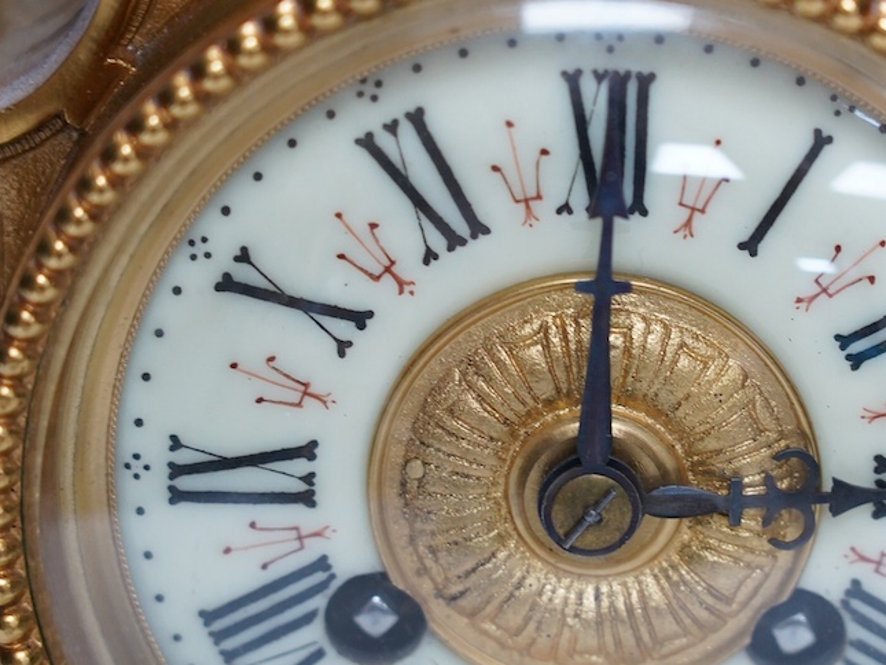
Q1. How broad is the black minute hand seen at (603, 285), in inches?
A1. 0.2 inches.

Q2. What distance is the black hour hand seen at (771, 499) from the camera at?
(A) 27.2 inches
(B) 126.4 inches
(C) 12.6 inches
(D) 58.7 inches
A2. C

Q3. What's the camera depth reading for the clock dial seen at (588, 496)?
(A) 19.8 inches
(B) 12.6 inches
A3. B

